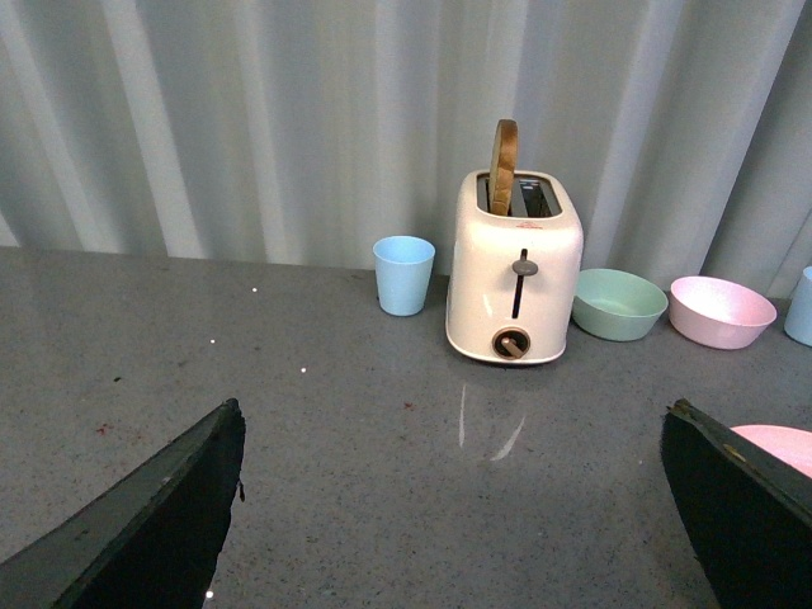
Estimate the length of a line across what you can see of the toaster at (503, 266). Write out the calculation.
Actual size: about 12.5 cm
Edges: (453, 261), (577, 274)
Size in the image = sqrt((577 - 453)^2 + (274 - 261)^2) = 125 px
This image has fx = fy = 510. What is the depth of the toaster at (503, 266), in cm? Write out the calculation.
Distance = focal length * actual size / size in the image = 510 * 12.5 / 125 = 51.0 cm
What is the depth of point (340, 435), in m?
0.473
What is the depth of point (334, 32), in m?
0.605
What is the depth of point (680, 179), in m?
0.641
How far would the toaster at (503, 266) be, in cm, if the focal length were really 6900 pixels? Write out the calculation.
Distance = focal length * actual size / size in the image = 6900 * 12.5 / 125 = 690.0 cm
